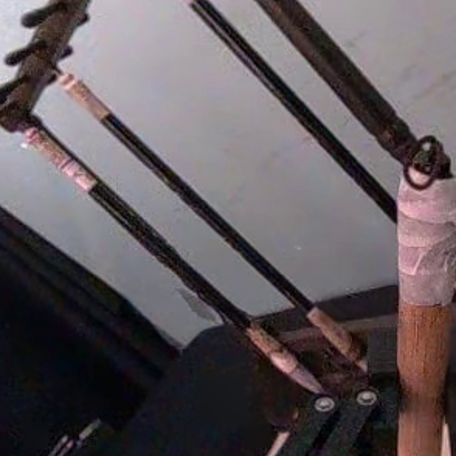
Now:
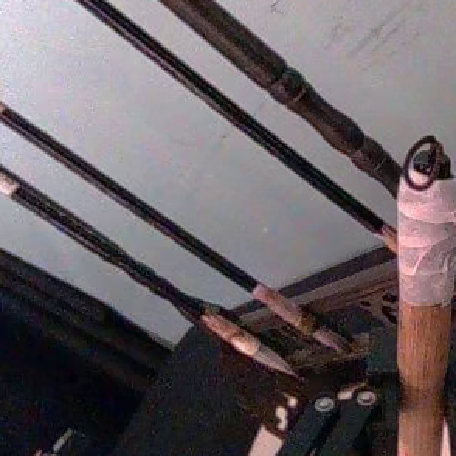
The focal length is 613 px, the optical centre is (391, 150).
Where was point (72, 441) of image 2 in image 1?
[98, 431]
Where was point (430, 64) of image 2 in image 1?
out of view
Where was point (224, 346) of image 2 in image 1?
[260, 360]
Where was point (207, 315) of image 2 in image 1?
[251, 328]
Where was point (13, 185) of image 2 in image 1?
[91, 181]
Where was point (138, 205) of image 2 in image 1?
[215, 218]
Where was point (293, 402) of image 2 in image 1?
hidden
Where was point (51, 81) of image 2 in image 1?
[119, 79]
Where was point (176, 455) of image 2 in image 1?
out of view
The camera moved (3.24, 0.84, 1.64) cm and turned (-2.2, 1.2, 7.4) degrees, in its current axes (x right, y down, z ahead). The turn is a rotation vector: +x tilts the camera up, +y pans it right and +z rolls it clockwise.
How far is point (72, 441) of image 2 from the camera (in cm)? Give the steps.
In image 1: (98, 431)
Lens distortion: too large to triangulate
Estimated depth ~ 46.1 cm
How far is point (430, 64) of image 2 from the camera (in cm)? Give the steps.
In image 1: out of view, so can't triangulate
Estimated depth ~ 40.6 cm
